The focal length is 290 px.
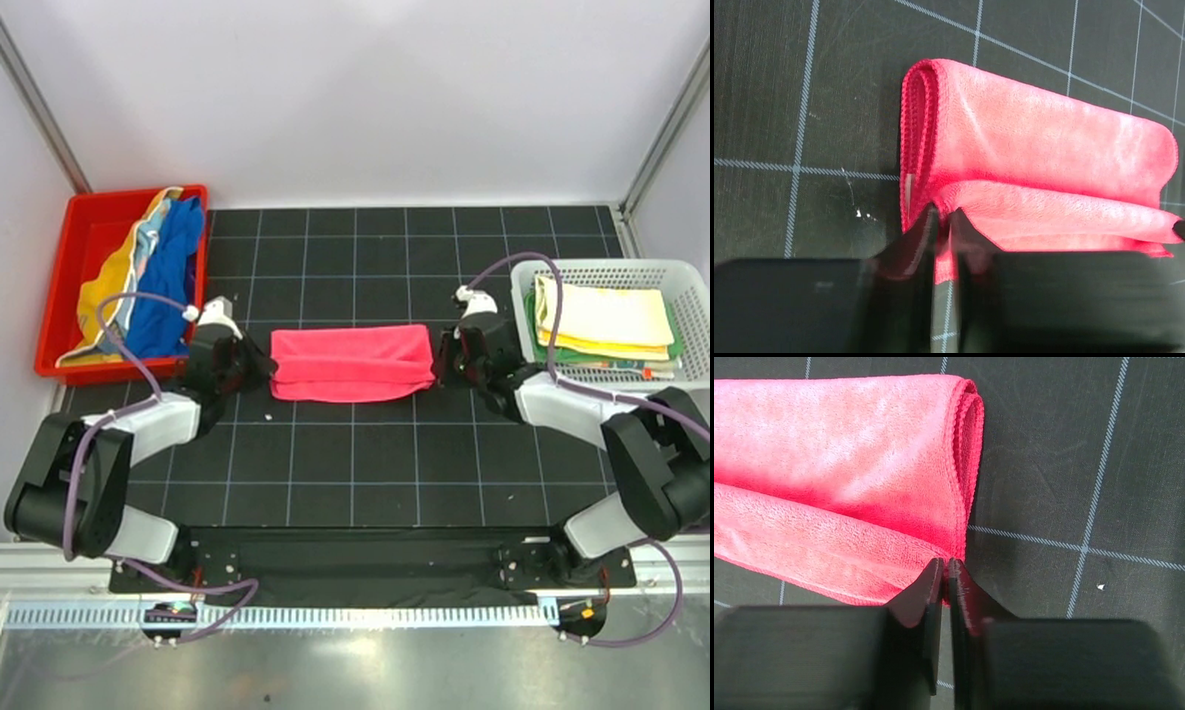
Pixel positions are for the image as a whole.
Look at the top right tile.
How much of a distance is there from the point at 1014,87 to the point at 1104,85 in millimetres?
149

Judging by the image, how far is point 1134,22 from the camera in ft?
1.019

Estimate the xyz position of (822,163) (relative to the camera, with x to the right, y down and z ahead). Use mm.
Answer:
(-69, -8, 155)

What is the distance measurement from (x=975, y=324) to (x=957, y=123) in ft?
0.407

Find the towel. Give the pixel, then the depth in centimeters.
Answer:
[1038, 161], 22.1 centimeters

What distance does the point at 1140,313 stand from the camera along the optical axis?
0.099 feet

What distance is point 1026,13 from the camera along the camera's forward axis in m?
0.229

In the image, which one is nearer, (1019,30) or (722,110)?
(722,110)

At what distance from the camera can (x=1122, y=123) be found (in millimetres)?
266

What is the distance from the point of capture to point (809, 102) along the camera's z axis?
151mm

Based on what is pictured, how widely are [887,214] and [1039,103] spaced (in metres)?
0.132

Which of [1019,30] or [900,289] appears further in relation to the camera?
[1019,30]

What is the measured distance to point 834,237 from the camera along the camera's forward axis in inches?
6.31

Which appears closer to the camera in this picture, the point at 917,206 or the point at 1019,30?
the point at 917,206

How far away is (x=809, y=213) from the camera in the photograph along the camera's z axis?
0.153 meters

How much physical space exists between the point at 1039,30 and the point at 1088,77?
7.5 cm

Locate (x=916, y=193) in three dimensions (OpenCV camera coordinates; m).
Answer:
(-0.020, 0.009, 0.165)

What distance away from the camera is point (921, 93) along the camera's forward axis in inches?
6.50
